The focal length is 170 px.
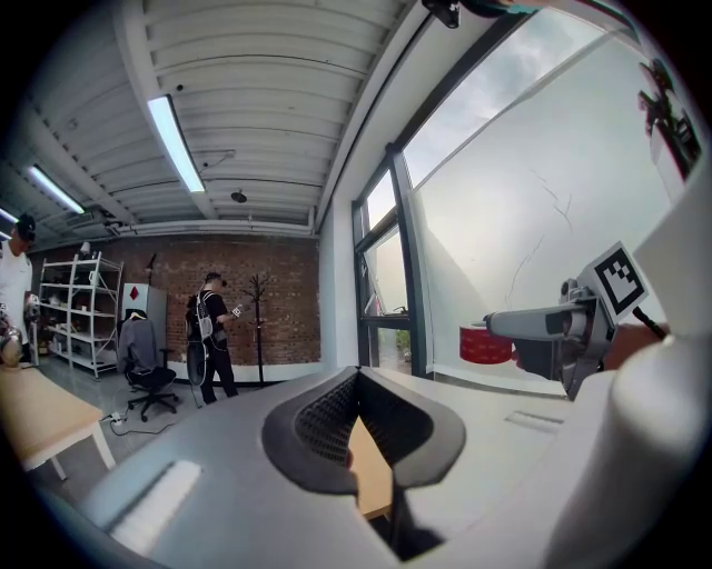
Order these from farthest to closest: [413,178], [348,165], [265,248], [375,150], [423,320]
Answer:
[265,248], [348,165], [375,150], [413,178], [423,320]

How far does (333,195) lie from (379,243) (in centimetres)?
105.5

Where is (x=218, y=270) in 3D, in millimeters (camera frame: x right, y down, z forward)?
(-2280, -237, 2315)

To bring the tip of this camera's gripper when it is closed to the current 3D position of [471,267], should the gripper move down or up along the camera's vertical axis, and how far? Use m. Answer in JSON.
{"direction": "up", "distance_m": 0.143}

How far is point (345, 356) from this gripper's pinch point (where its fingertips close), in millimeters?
1779

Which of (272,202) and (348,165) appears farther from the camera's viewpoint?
(272,202)

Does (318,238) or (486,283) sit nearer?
(486,283)

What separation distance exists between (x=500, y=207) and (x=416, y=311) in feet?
2.340

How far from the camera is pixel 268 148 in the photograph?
141.5 centimetres

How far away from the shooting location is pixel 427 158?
1017 mm

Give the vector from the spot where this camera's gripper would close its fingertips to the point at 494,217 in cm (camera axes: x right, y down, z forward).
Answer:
(63.0, -36.8, 50.9)

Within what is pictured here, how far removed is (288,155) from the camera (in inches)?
61.34

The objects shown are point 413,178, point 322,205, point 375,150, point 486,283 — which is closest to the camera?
point 486,283

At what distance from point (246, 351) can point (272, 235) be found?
201.3 centimetres

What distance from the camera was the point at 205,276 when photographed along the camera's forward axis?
221.2 cm

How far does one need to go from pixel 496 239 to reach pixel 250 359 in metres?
3.174

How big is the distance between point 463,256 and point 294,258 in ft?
8.693

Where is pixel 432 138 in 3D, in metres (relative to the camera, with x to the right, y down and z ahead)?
(0.558, -1.088, 0.944)

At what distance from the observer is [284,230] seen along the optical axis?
99.60 inches

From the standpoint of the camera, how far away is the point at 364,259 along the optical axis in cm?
194.9

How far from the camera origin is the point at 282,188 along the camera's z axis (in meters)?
2.103

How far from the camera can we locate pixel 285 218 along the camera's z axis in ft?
9.475

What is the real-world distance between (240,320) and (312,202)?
2217 mm

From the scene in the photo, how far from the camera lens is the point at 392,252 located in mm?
1534

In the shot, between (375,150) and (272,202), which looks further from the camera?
(272,202)

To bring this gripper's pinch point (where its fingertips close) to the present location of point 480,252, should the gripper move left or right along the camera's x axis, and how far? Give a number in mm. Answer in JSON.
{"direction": "right", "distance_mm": 594}

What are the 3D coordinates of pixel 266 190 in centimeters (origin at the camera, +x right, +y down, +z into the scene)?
(-131.7, -138.2, 209.3)
